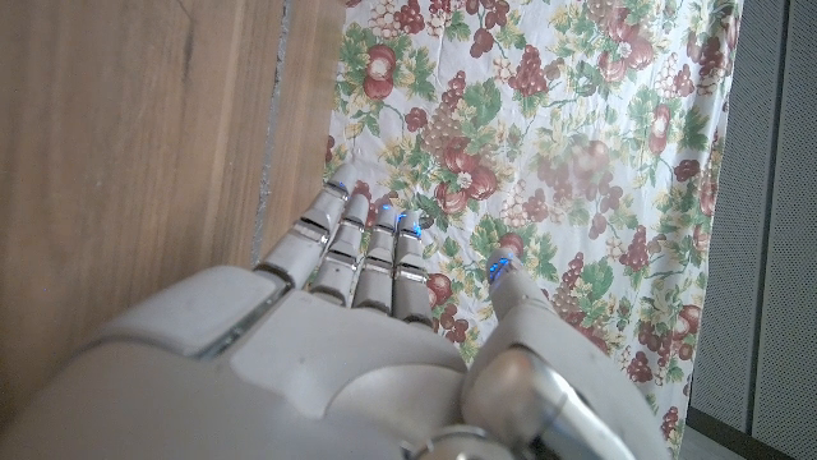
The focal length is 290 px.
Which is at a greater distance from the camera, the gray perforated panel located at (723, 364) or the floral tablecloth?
The gray perforated panel
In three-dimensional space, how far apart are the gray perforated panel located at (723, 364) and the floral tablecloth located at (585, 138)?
About 119.1 cm
